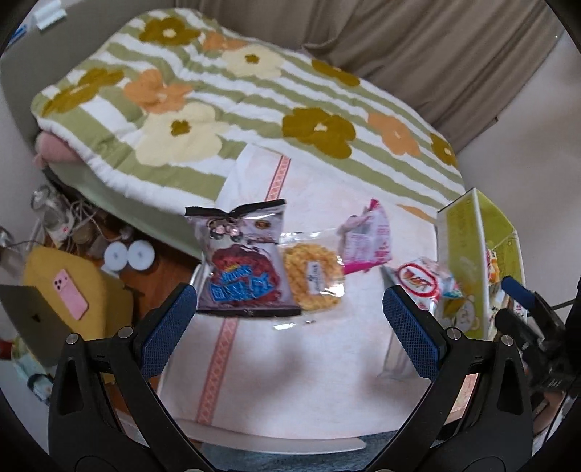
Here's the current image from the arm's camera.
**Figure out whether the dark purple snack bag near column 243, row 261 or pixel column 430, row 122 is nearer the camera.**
The dark purple snack bag near column 243, row 261

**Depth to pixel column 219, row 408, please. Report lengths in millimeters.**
165 mm

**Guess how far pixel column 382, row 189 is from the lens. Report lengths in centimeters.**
61.3 cm

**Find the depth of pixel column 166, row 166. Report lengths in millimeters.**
410 mm

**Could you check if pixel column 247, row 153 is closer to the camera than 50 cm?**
Yes

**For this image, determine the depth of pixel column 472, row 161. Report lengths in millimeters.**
900 mm

